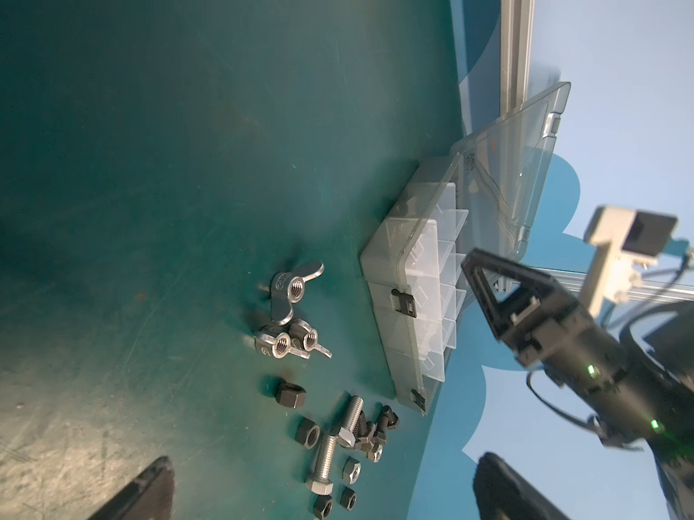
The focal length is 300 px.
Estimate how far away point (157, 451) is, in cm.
15.8
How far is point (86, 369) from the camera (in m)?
0.126
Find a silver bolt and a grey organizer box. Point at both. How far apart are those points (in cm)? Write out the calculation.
Silver bolt: at (318, 482), depth ≈ 27.6 cm
Grey organizer box: at (419, 240), depth ≈ 29.1 cm
Difference across the image ≈ 23.1 cm
Depth difference = 29.1 - 27.6 = 1.5 cm
Total distance = √(difference across the image² + depth difference²) = √(23.1² + 1.5²) = 23.1 cm
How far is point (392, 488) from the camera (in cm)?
54.9
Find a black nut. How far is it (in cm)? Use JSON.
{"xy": [309, 430], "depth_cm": 25.8}
